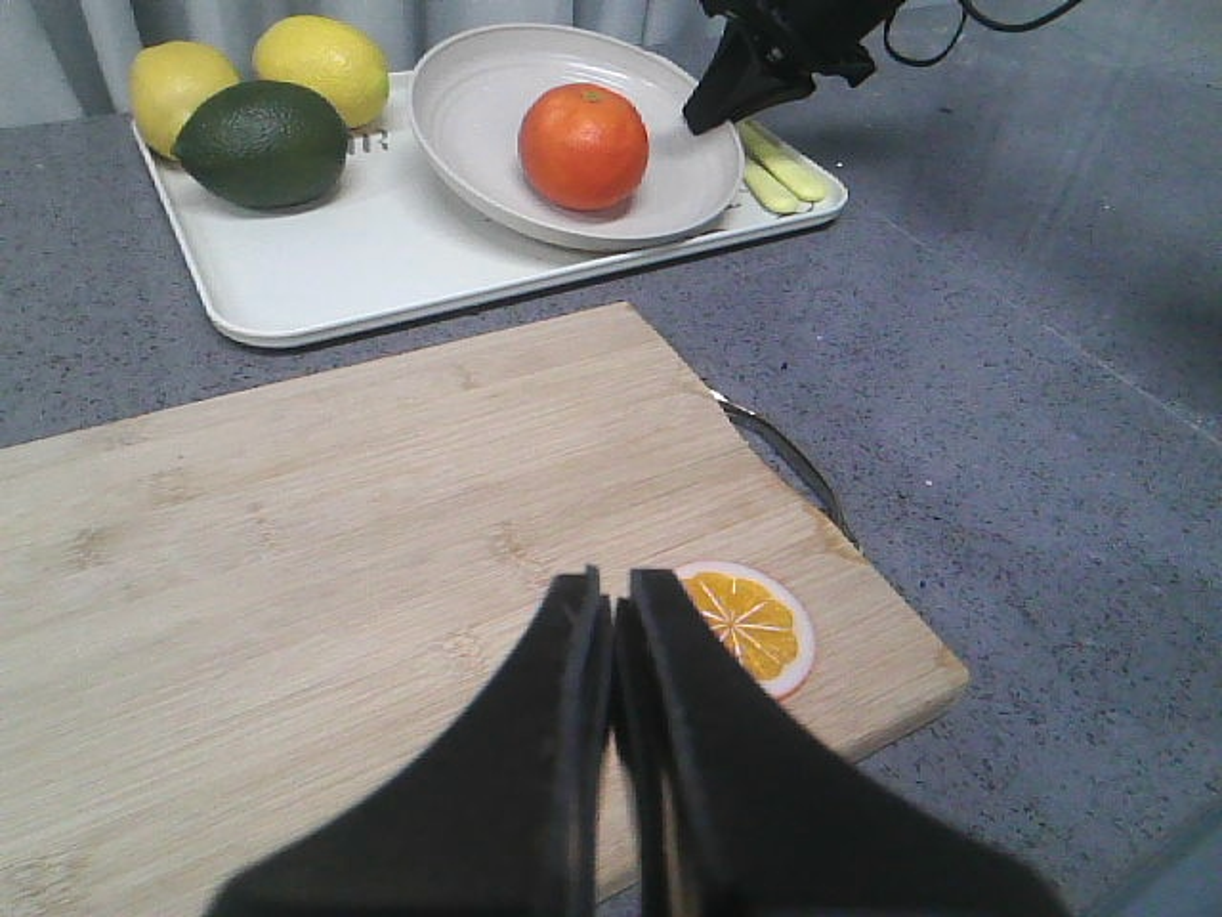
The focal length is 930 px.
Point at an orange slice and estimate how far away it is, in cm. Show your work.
Location: (757, 619)
Opposite edges: (706, 562), (807, 674)
Apparent size = sqrt((807 - 706)^2 + (674 - 562)^2) = 151 px
Real size ≈ 5.2 cm
Depth = focal length * real size / apparent size = 930 * 5.2 / 151 = 32.0 cm
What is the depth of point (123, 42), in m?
0.584
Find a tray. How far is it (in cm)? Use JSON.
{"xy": [396, 249], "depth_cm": 50.3}
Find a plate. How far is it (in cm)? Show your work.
Location: (482, 77)
Opposite edges: (411, 89), (735, 186)
Apparent size = sqrt((735 - 411)^2 + (186 - 89)^2) = 338 px
Real size ≈ 19.6 cm
Depth = focal length * real size / apparent size = 930 * 19.6 / 338 = 53.9 cm
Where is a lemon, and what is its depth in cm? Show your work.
Location: (176, 75)
Opposite edges: (137, 126), (207, 45)
Apparent size = sqrt((207 - 137)^2 + (126 - 45)^2) = 107 px
Real size ≈ 6.0 cm
Depth = focal length * real size / apparent size = 930 * 6.0 / 107 = 52.1 cm
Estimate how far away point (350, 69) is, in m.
0.556
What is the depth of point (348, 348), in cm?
44.2
